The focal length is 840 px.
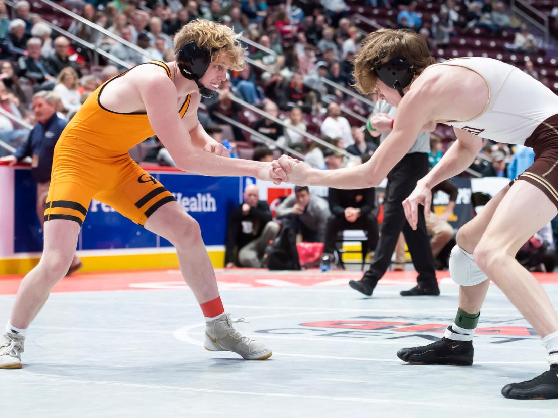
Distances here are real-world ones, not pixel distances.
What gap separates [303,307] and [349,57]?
12.6 m

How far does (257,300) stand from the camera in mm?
6851

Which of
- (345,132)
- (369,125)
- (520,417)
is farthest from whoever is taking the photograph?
(345,132)

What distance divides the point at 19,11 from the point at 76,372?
10.3 m

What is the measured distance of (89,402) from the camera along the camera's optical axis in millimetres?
3003

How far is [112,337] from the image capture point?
184 inches

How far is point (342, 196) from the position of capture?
1042 centimetres

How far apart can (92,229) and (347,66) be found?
30.3 feet

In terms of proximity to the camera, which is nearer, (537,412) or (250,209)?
(537,412)

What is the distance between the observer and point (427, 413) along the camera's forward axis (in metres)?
2.76

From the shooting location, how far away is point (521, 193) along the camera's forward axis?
3.16 m

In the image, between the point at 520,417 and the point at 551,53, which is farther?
the point at 551,53

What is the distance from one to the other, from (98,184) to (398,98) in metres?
1.44

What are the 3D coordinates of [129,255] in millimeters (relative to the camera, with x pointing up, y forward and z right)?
(-576, 10506, -1860)

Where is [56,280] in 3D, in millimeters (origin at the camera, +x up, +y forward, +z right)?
(-329, 3854, -1013)

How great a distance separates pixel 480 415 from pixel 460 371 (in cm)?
94

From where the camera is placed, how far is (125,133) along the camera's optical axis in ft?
12.9

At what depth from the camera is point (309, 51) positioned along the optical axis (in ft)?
55.7

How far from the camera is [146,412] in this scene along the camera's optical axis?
9.28ft

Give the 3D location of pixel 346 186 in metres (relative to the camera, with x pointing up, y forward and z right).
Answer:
(0.09, 3.48, 0.28)

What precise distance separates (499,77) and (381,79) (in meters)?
0.54

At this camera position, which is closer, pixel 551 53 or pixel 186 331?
pixel 186 331

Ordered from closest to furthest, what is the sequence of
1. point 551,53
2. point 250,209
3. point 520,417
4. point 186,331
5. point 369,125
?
point 520,417 < point 186,331 < point 369,125 < point 250,209 < point 551,53
